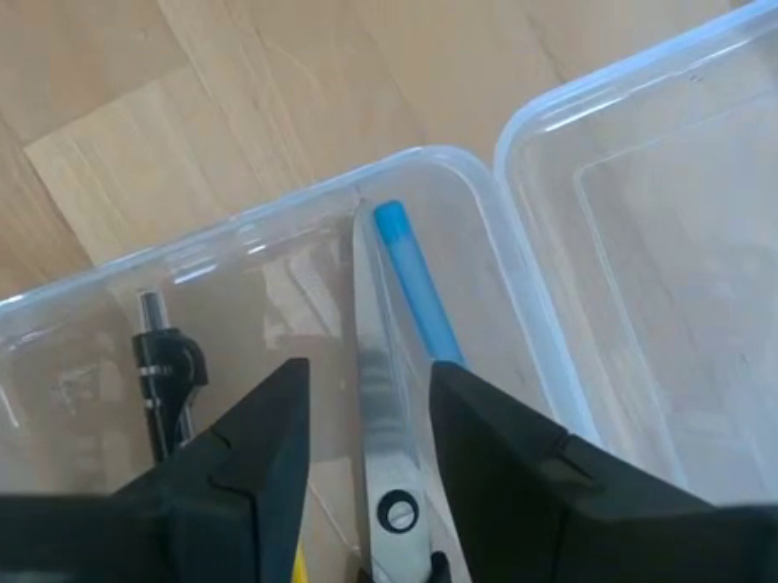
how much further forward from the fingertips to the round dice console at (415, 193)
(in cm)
Not found.

Left or right of the claw is the blue pen at (415, 289)?
Right.

Should the gripper go up or down in the onboard camera view so it's aimed squarely at the scissors at (388, 446)?
Down.

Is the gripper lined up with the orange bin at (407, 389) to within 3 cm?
Not in frame.

